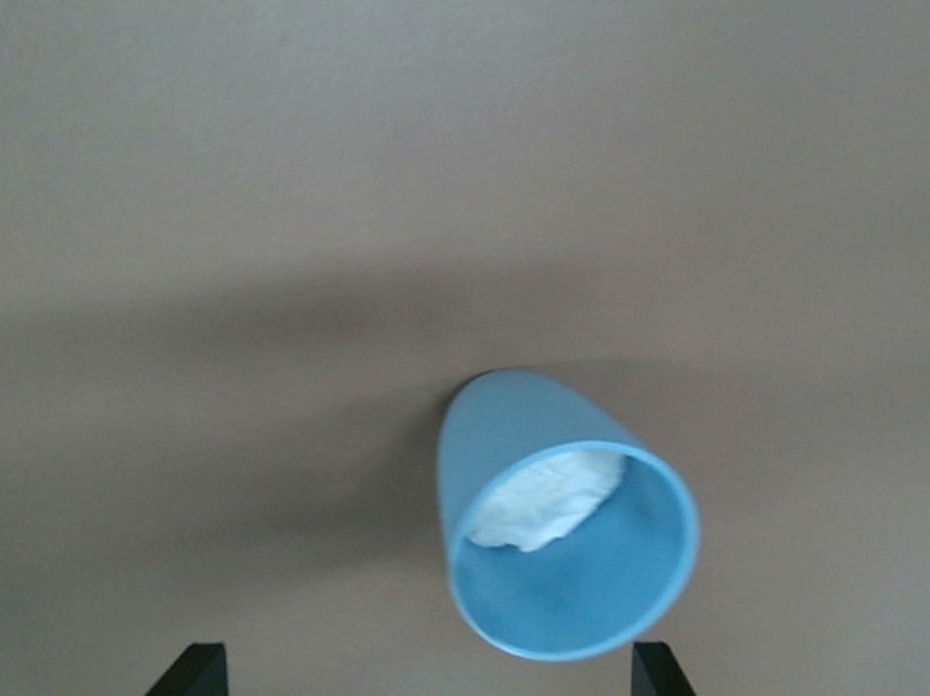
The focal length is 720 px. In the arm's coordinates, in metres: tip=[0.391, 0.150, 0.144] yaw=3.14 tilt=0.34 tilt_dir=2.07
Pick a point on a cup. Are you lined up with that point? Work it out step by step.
Cup: at (575, 598)
Going straight down, the gripper lands at: (388, 407)
Offset right in the picture ≈ 0.058 m
Offset up in the picture ≈ -0.046 m
Picture right, in the arm's axes = (cos(yaw), sin(yaw)) = (cos(3.14), sin(3.14)) = (-1.000, 0.002)
Picture up, in the arm's axes = (-sin(yaw), cos(yaw)) = (-0.002, -1.000)
Move = offset right · picture right + offset up · picture up = 0.058 · (-1.000, 0.002) + (-0.046) · (-0.002, -1.000) = (-0.058, 0.046) m
Goal = tip + move = (0.391, 0.150) + (-0.058, 0.046) = (0.333, 0.196) m
Length of the move = √((-0.058)² + 0.046²) = 0.074 m
Lined up (within 0.02 m)? 0.074 ≥ 0.02, so no
